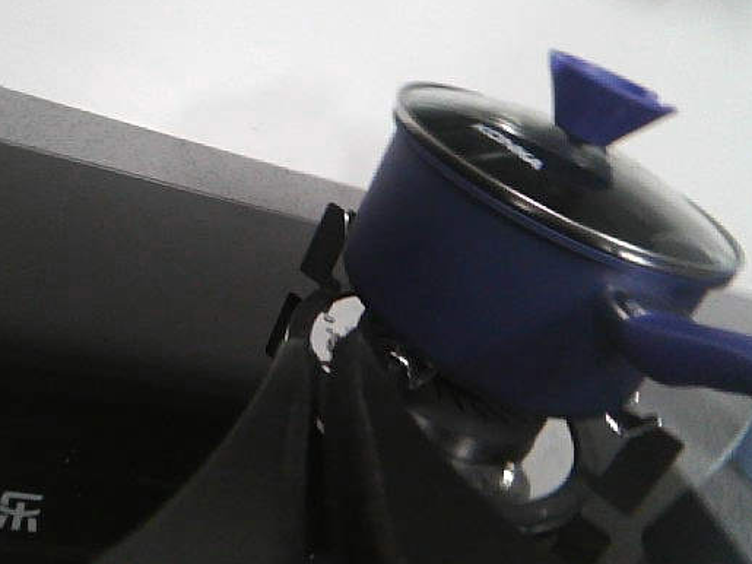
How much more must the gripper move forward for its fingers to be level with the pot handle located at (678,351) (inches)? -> About 4.2 in
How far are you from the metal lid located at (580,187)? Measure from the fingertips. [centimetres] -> About 20.4 cm
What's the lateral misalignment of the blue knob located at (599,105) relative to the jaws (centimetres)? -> Right 11.7 cm
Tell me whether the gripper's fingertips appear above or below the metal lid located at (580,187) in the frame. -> Below
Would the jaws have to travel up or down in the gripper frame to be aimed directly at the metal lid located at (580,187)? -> Down
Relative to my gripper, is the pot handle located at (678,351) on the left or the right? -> Right
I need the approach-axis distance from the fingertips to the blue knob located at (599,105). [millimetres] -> About 197 mm
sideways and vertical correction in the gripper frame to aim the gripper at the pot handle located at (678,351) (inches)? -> Right 4.6 in, then down 2.5 in
